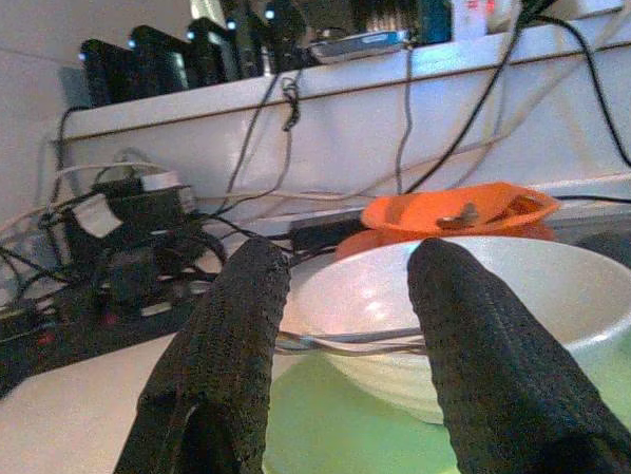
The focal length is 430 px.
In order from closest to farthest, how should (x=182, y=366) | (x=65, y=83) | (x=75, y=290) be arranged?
(x=182, y=366) → (x=75, y=290) → (x=65, y=83)

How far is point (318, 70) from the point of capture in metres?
0.568

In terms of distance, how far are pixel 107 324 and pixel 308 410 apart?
0.237m

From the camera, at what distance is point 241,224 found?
0.633 meters

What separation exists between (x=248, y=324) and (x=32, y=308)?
1.301 feet

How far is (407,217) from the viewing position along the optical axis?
0.493 m

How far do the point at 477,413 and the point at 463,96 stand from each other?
563mm

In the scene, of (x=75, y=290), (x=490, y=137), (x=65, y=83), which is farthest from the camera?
(x=65, y=83)

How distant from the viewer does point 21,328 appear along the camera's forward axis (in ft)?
1.206

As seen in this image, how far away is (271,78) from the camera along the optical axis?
1.899ft

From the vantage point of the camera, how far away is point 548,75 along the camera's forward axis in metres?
0.538

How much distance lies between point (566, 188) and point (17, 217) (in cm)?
74.5

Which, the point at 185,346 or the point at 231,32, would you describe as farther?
the point at 231,32

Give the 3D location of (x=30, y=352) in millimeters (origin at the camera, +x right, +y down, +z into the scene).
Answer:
(-239, 96, 355)

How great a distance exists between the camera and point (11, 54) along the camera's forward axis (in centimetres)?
60.7

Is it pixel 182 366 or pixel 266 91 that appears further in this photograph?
pixel 266 91

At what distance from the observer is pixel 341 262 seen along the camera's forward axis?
287 millimetres

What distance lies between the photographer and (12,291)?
557 mm

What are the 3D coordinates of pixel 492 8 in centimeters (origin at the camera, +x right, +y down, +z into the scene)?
(23.0, -29.6, 54.9)

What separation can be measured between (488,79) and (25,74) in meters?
0.661

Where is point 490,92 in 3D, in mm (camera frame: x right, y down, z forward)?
(203, -168, 493)

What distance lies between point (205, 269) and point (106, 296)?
139mm

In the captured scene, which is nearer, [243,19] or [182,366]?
[182,366]
